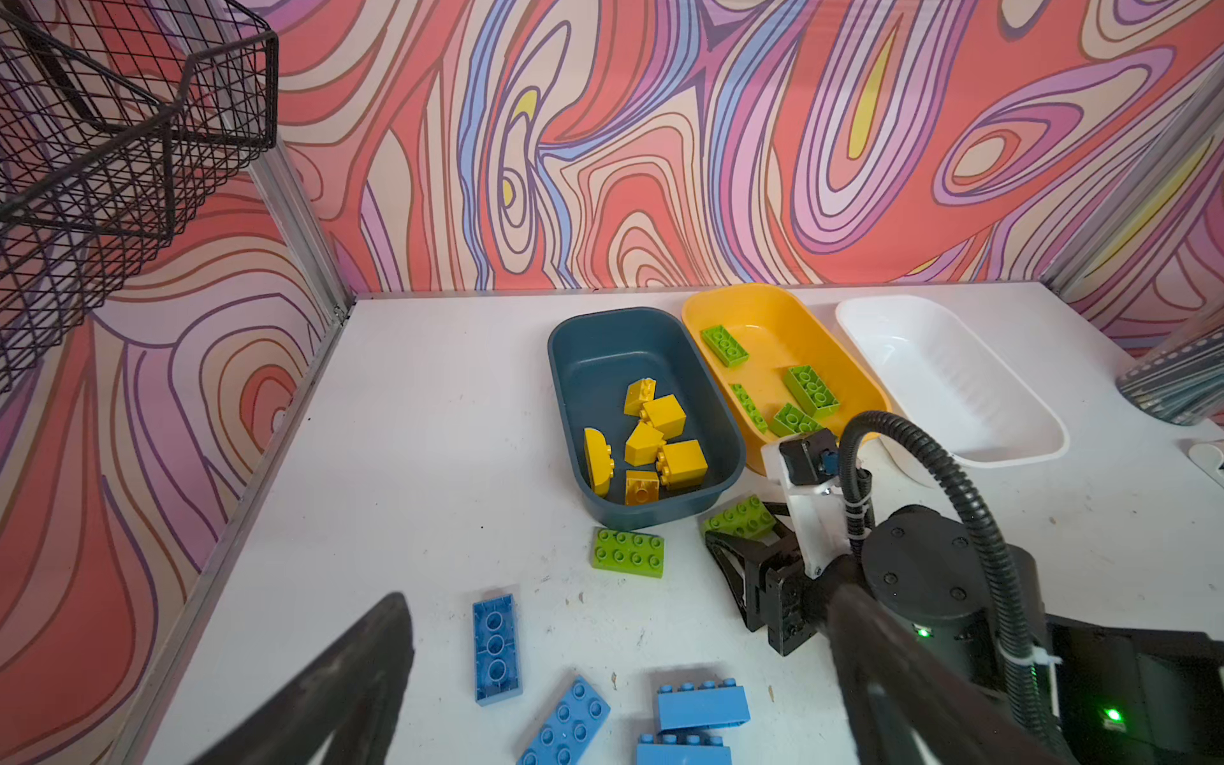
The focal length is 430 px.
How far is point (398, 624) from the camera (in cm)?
8.8
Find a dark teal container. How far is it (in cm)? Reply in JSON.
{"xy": [609, 349], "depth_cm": 55.2}
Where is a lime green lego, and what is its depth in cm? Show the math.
Pixel: (626, 551)
Edges: (593, 547), (663, 557)
Apparent size = √((663 − 593)² + (557 − 547)²) = 71 px
Physical size ≈ 6.4 cm
Distance = focal length × physical size / apparent size = 430 × 6.4 / 71 = 38.8 cm
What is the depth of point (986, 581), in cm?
19.8
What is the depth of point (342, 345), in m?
0.560
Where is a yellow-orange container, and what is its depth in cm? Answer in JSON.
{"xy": [762, 314], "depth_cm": 59.6}
